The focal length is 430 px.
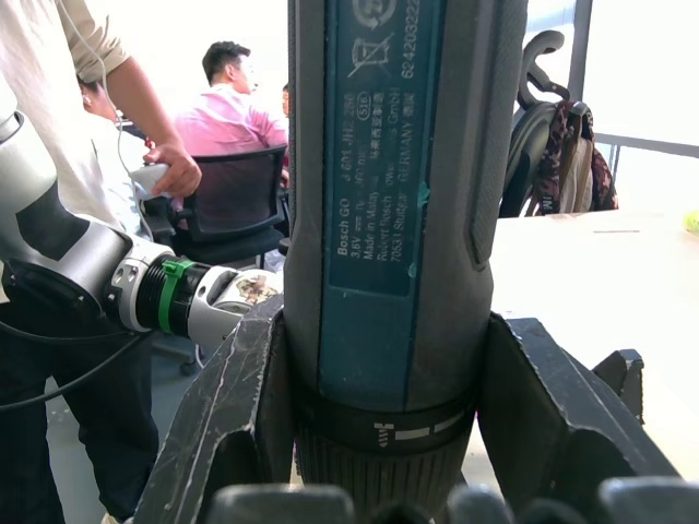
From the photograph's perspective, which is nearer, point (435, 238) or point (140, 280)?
point (435, 238)

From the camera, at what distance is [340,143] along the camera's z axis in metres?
0.062

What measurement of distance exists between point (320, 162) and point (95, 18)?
0.864 metres

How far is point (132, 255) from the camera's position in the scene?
1.049 feet

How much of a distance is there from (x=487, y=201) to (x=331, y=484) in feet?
0.199

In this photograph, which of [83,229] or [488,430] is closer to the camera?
[488,430]

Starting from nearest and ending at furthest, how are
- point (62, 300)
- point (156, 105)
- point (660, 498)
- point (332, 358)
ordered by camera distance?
point (660, 498)
point (332, 358)
point (62, 300)
point (156, 105)

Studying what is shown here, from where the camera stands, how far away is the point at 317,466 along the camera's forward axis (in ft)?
0.273

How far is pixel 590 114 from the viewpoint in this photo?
910mm

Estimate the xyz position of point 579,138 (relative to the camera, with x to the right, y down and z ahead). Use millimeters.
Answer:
(485, -254, 887)

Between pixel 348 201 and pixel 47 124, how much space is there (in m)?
0.708

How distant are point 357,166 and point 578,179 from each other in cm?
96.7

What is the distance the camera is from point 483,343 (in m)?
0.077

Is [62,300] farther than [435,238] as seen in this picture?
Yes

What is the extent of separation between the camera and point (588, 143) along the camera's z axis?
2.929ft

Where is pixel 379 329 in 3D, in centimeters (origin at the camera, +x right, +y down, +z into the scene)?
(0.5, 1.1, 6.9)

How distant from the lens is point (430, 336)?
0.227ft

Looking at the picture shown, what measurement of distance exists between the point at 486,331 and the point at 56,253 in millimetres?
309

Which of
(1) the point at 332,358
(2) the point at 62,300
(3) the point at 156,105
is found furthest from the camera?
(3) the point at 156,105

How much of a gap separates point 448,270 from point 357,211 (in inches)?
0.65

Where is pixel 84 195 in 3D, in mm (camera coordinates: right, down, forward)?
(-411, -99, 666)

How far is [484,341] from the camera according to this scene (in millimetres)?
78

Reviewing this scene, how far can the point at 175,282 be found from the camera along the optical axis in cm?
31.1
